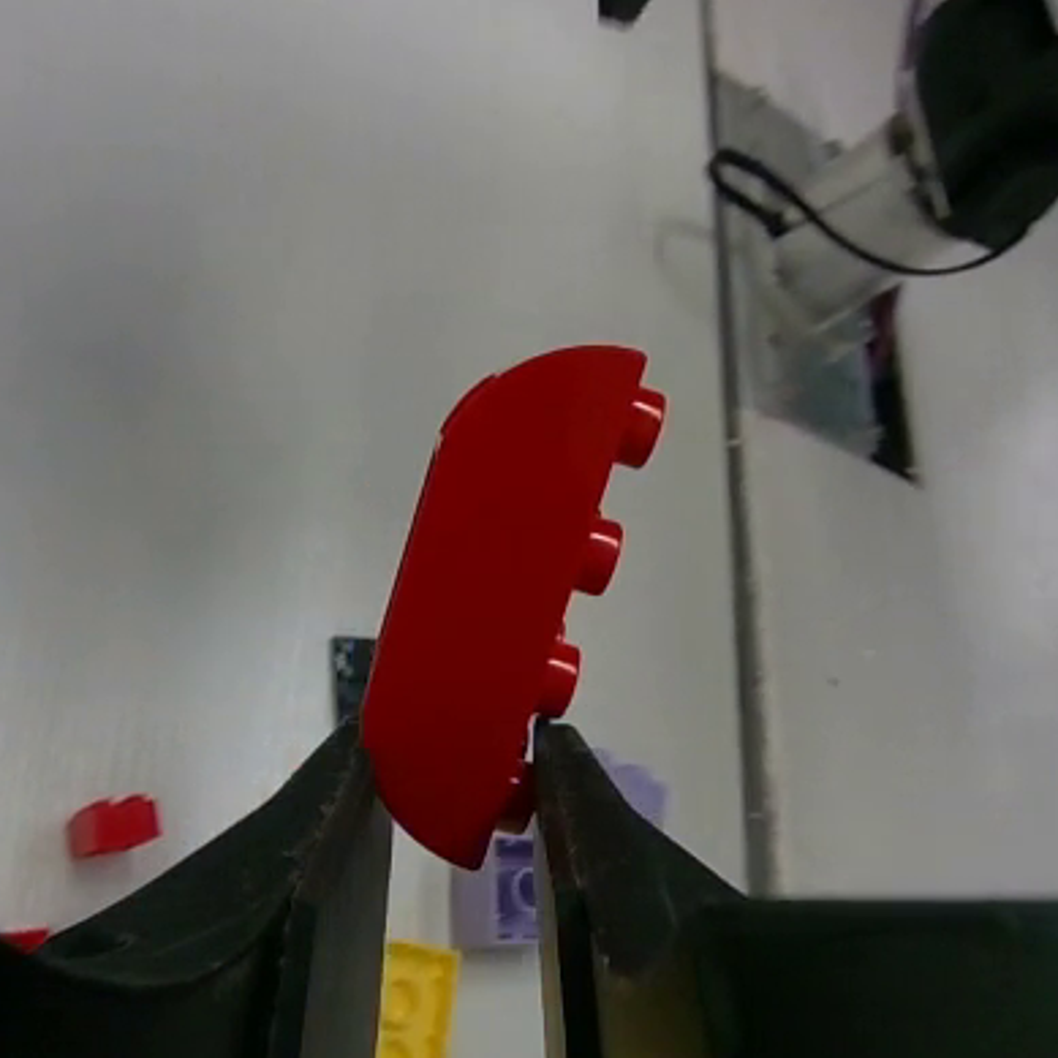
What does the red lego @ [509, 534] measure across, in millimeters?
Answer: 19
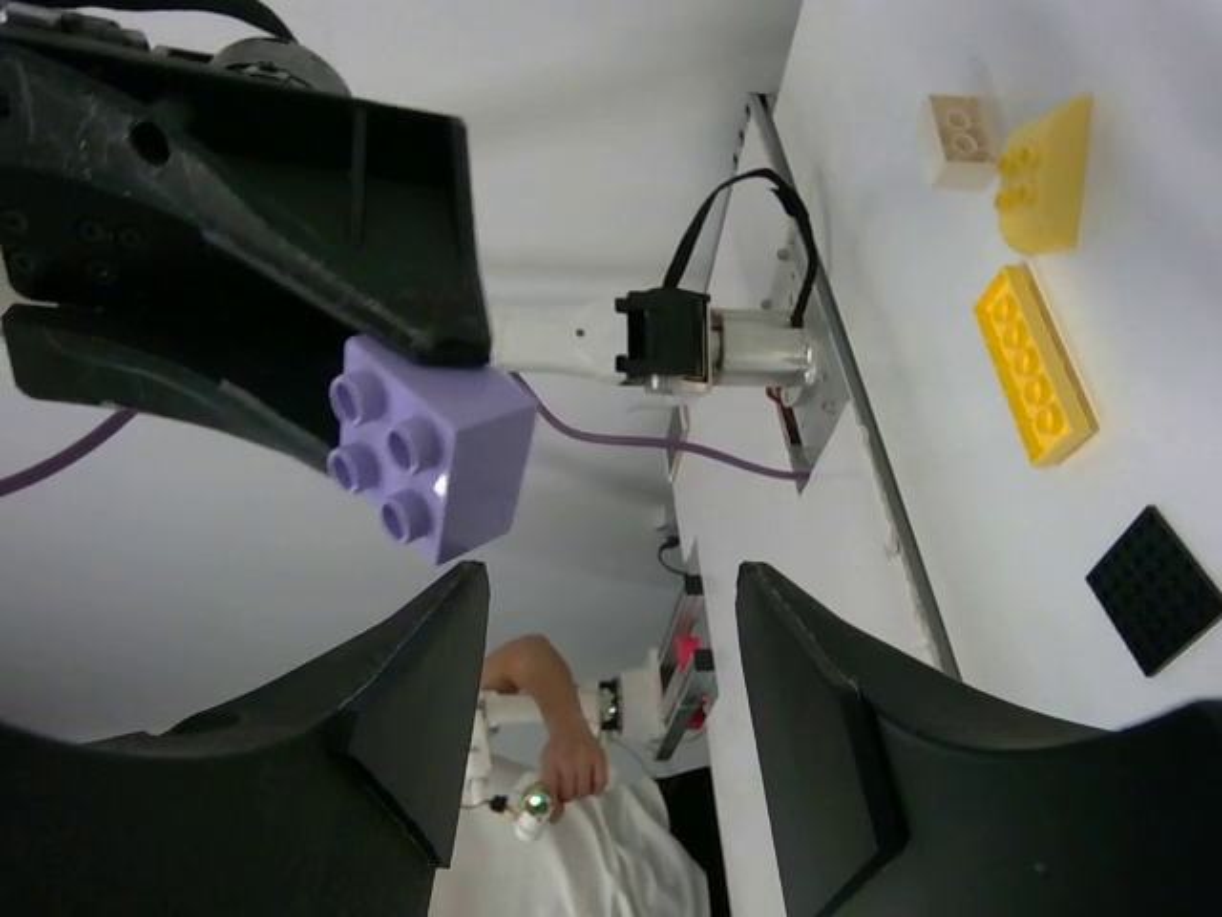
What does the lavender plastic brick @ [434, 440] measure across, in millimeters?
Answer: 34
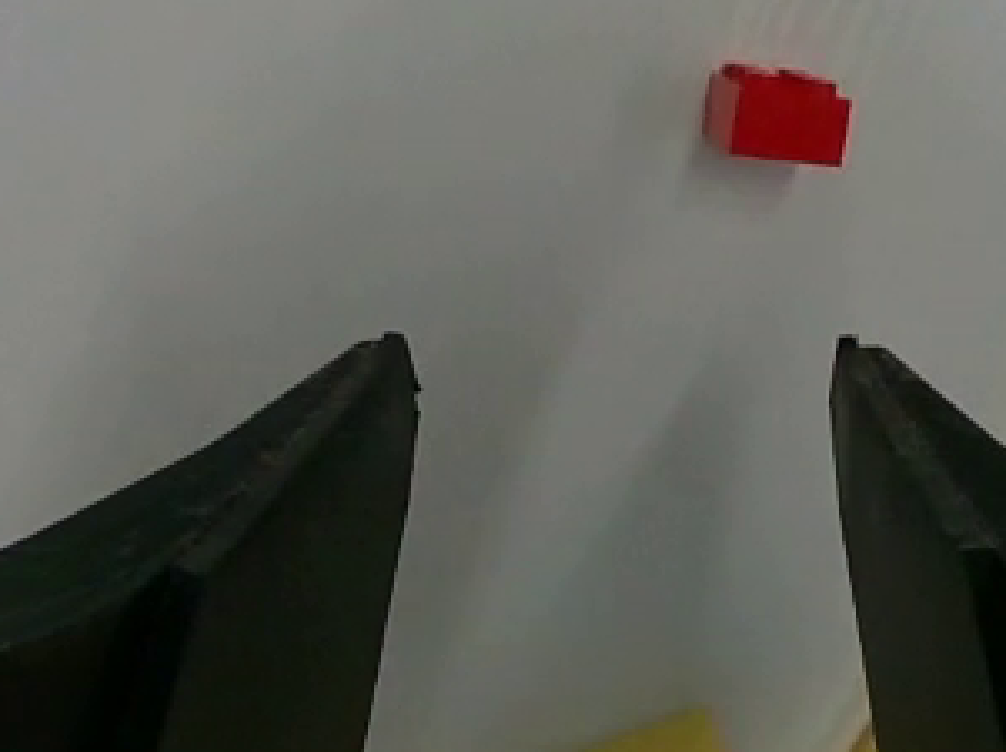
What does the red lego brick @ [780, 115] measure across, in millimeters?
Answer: 12
